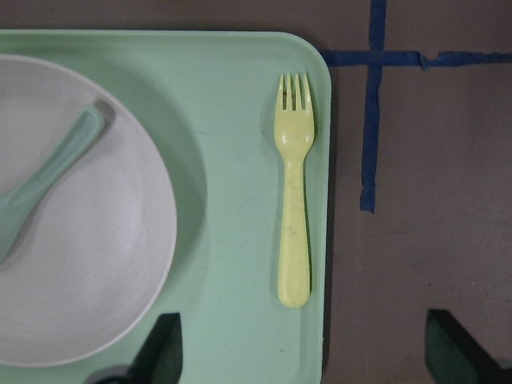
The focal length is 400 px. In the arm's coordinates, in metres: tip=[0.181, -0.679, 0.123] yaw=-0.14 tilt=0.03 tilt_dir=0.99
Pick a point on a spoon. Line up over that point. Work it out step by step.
Spoon: at (13, 206)
Where the gripper would land: (287, 246)
Offset right in the image ≈ -0.181 m
Offset up in the image ≈ 0.033 m
Image right, in the arm's axes = (cos(yaw), sin(yaw)) = (cos(-0.14), sin(-0.14)) = (0.990, -0.140)
Image up, in the arm's axes = (-sin(yaw), cos(yaw)) = (0.140, 0.990)
Move = offset right × image right + offset up × image up = -0.181 × (0.990, -0.140) + 0.033 × (0.140, 0.990) = (-0.175, 0.058) m
Goal = tip + move = (0.181, -0.679) + (-0.175, 0.058) = (0.006, -0.621) m
Length of the move = √((-0.175)² + 0.058²) = 0.184 m
Already lined up (within 0.02 m)? 0.184 ≥ 0.02, so no
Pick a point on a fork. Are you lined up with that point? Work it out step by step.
Fork: at (293, 122)
Where the gripper would land: (287, 246)
Offset right in the image ≈ 0.005 m
Offset up in the image ≈ 0.085 m
Image right, in the arm's axes = (cos(yaw), sin(yaw)) = (cos(-0.14), sin(-0.14)) = (0.990, -0.140)
Image up, in the arm's axes = (-sin(yaw), cos(yaw)) = (0.140, 0.990)
Move = offset right × image right + offset up × image up = 0.005 × (0.990, -0.140) + 0.085 × (0.140, 0.990) = (0.017, 0.083) m
Goal = tip + move = (0.181, -0.679) + (0.017, 0.083) = (0.198, -0.596) m
Length of the move = √(0.017² + 0.083²) = 0.085 m
Lined up (within 0.02 m)? 0.085 ≥ 0.02, so no
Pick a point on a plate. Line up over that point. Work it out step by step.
Plate: at (84, 272)
Where the gripper would land: (287, 246)
Offset right in the image ≈ -0.141 m
Offset up in the image ≈ -0.015 m
Image right, in the arm's axes = (cos(yaw), sin(yaw)) = (cos(-0.14), sin(-0.14)) = (0.990, -0.140)
Image up, in the arm's axes = (-sin(yaw), cos(yaw)) = (0.140, 0.990)
Move = offset right × image right + offset up × image up = -0.141 × (0.990, -0.140) + (-0.015) × (0.140, 0.990) = (-0.142, 0.005) m
Goal = tip + move = (0.181, -0.679) + (-0.142, 0.005) = (0.039, -0.674) m
Length of the move = √((-0.142)² + 0.005²) = 0.142 m
Already lined up (within 0.02 m)? 0.142 ≥ 0.02, so no
